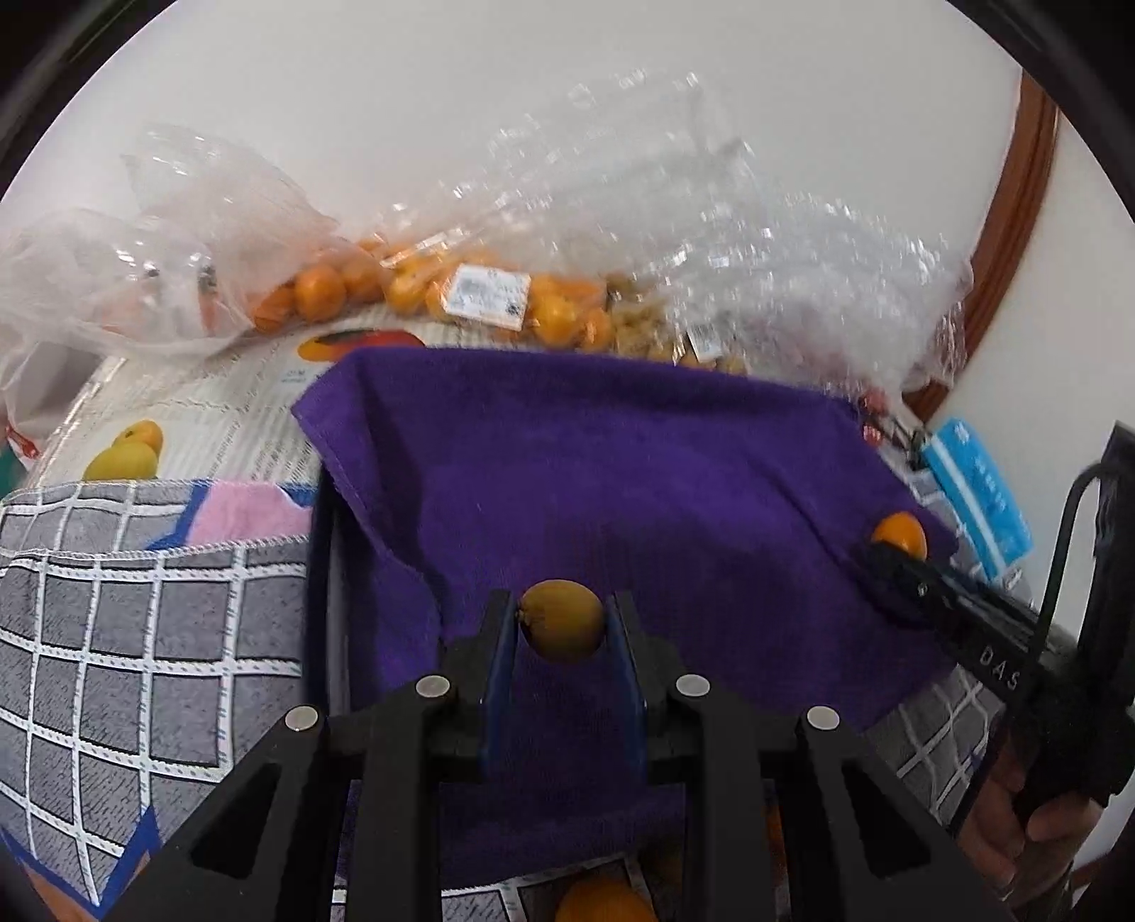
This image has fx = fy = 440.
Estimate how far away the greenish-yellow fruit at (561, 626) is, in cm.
12.3
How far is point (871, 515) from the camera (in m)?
0.24
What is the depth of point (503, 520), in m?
0.18
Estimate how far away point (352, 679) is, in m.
0.12
